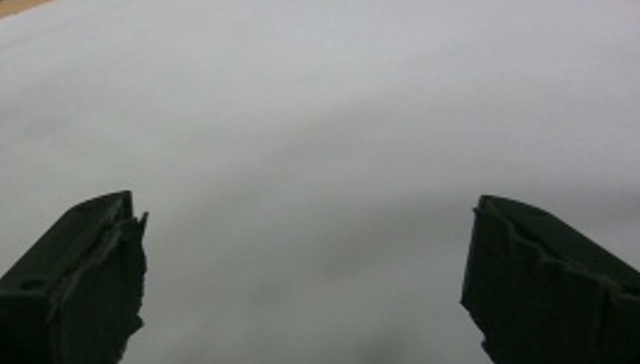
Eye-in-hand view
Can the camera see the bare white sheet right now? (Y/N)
Y.

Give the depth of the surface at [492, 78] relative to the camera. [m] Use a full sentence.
The surface at [492, 78] appears at a camera distance of 0.365 m.

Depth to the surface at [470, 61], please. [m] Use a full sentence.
The surface at [470, 61] appears at a camera distance of 0.382 m.

